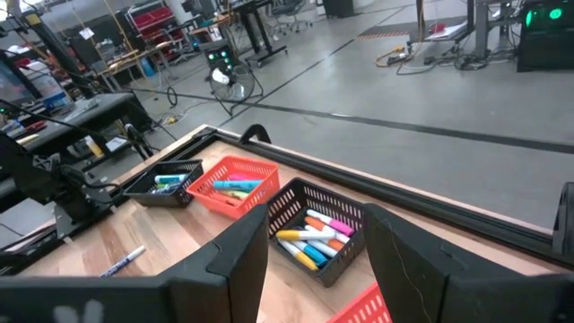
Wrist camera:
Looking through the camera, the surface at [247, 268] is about 72 mm away.
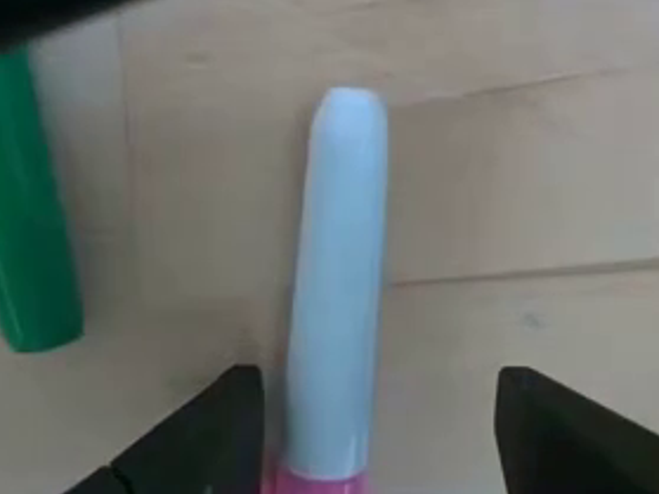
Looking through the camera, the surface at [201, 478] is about 71 mm away.
